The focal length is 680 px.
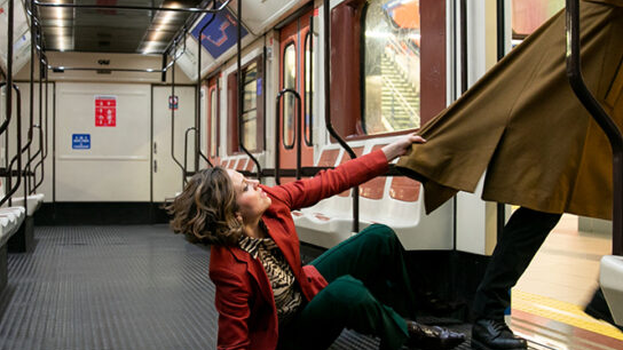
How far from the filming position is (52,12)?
8.49m

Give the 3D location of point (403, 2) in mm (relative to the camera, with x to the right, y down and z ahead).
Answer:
(624, -1175, 4595)

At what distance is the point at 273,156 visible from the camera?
7306 mm

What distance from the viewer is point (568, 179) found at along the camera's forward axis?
226 cm

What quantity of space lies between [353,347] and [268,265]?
62cm

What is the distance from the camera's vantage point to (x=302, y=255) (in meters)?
4.46

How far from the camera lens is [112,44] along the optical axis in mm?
10361

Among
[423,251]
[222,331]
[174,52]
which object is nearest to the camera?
[222,331]

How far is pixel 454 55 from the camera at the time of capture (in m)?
3.46

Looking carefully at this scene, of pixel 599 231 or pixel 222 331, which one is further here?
pixel 599 231

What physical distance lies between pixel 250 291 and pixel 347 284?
331mm

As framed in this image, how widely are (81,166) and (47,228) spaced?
129 cm

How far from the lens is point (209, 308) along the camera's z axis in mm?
3436

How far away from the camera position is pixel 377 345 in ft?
8.81

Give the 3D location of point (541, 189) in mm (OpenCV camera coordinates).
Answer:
(756, 46, 2276)

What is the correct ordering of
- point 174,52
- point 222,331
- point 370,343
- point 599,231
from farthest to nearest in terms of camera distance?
point 174,52, point 599,231, point 370,343, point 222,331

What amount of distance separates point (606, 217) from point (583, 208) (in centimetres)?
8

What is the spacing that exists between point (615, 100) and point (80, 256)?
475 centimetres

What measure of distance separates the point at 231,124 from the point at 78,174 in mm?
2610

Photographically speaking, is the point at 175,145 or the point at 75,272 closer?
the point at 75,272

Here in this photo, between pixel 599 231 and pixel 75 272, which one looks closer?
pixel 75 272

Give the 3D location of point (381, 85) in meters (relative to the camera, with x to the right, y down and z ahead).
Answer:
(0.51, -0.66, 4.96)

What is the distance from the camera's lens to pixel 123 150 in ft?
34.3
